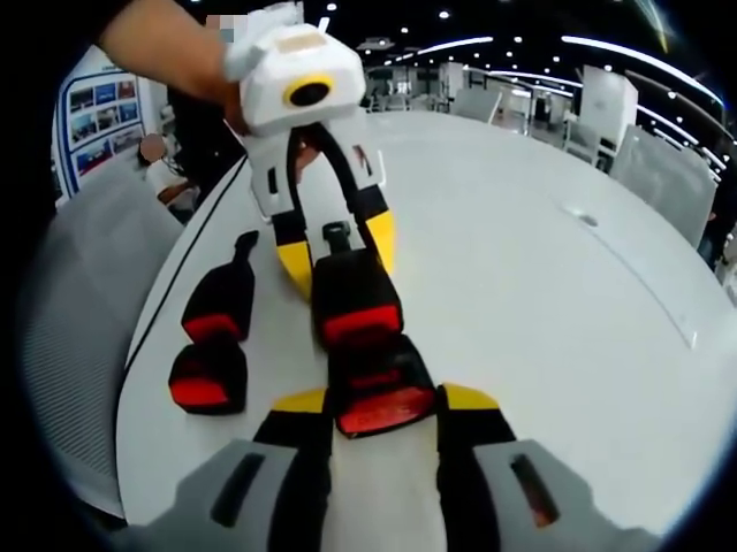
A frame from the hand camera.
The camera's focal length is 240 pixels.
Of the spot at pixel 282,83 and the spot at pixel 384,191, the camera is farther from the spot at pixel 384,191.
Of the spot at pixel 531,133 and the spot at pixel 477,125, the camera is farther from the spot at pixel 531,133.
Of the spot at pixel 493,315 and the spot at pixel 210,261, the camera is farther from the spot at pixel 210,261.
